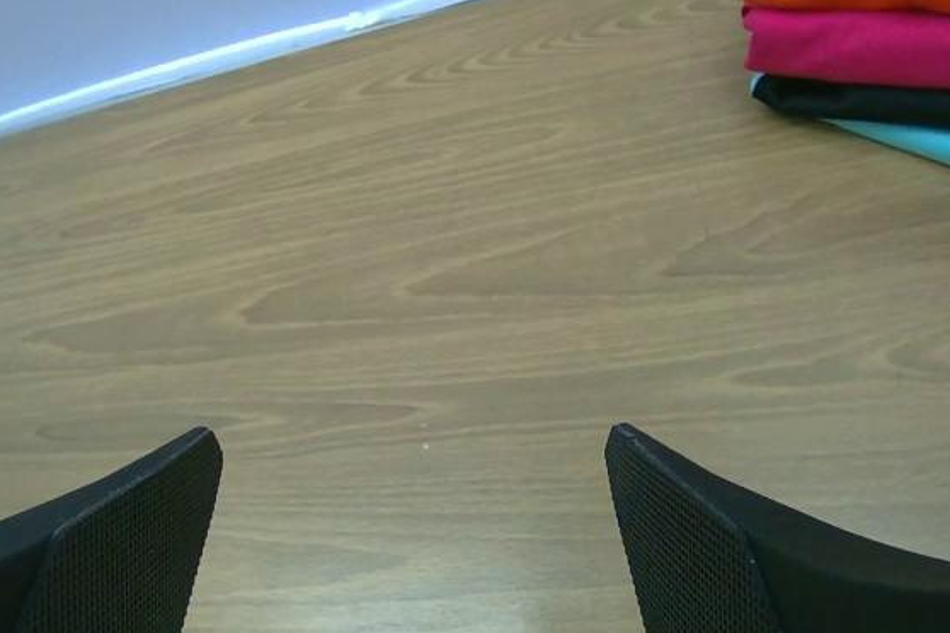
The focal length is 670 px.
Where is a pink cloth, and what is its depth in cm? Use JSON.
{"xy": [894, 48], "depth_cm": 26.7}
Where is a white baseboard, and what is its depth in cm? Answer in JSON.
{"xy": [273, 45], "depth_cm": 53.6}
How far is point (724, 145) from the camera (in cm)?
33.8
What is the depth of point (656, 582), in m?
0.117
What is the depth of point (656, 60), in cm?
38.1
